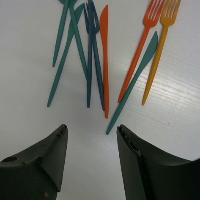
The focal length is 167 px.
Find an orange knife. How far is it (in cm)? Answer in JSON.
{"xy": [104, 54], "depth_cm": 27.8}
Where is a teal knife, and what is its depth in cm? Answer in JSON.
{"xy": [134, 82], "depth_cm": 27.6}
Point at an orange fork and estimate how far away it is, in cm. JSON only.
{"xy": [139, 49], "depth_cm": 26.6}
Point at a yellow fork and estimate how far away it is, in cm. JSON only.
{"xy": [158, 54], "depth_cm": 26.2}
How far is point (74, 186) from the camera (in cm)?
32.2
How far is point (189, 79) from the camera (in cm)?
26.4
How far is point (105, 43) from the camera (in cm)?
27.6
